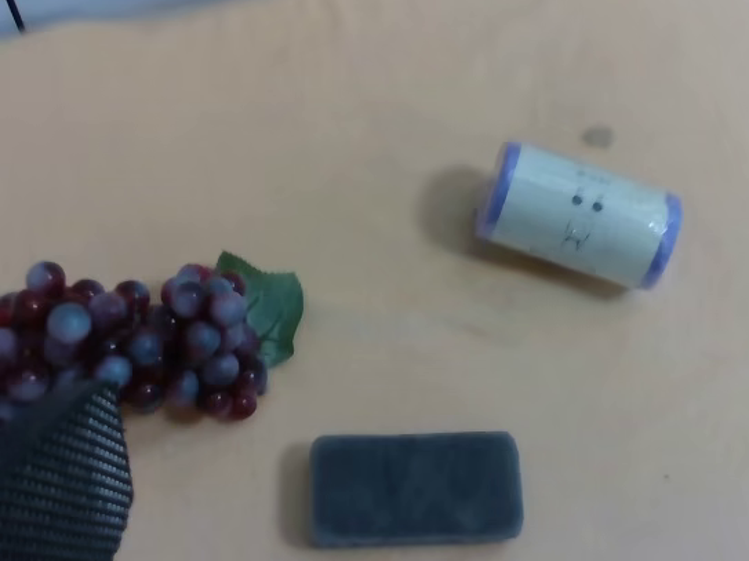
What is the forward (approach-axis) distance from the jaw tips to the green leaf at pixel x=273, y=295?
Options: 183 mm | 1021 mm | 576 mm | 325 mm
325 mm
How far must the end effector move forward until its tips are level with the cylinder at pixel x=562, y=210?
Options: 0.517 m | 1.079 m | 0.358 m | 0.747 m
0.358 m
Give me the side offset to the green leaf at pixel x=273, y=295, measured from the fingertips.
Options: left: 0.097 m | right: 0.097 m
left: 0.097 m
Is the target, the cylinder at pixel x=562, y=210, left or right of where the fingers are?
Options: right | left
right
